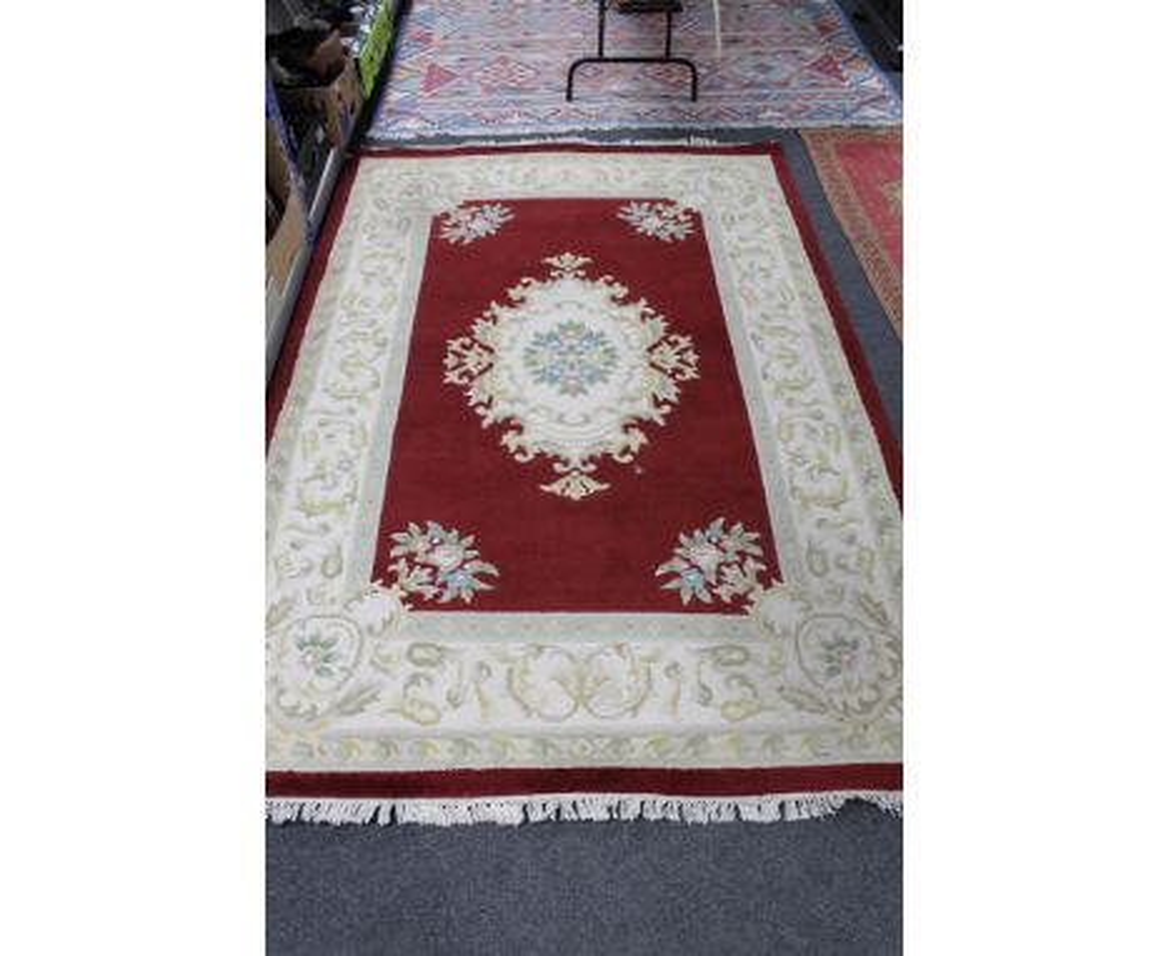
The z-distance from the camera to the patterned oriental rug at (579, 501) is 12.7 ft.
In the real scene, the patterned oriental rug at (579, 501) and pixel (341, 501) are separated by 2.2 ft, point to point.
Of pixel (341, 501) and pixel (636, 281), the lower depth value goes to pixel (341, 501).
Along the camera's viewing axis, pixel (536, 601) is 11.9 ft out.
